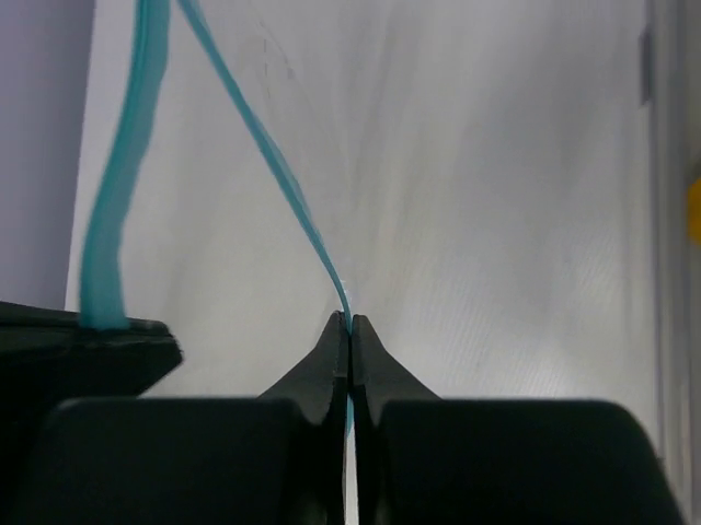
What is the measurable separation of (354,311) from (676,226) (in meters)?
0.252

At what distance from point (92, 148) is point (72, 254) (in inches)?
6.27

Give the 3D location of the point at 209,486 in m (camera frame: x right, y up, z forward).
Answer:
(-0.010, -0.015, 0.030)

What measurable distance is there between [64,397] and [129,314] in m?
0.453

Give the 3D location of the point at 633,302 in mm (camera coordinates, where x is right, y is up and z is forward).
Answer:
(196, -25, 299)

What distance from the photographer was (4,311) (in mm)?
113

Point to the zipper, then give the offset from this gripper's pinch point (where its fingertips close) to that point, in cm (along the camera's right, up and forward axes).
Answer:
(288, 191), offset (-6.2, 9.2, 26.4)

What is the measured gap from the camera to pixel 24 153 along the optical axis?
521 millimetres

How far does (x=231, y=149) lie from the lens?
0.438 m

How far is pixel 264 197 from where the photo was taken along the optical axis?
0.426m

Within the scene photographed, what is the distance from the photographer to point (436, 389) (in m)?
0.367

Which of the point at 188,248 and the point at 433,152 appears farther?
the point at 188,248

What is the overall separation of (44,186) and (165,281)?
0.743 feet

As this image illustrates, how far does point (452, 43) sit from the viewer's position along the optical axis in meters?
0.336

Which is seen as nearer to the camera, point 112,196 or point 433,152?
point 433,152

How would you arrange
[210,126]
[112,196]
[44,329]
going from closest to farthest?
[44,329]
[210,126]
[112,196]

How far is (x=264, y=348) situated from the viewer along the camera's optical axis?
0.442 metres

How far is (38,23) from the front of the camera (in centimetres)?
49.3
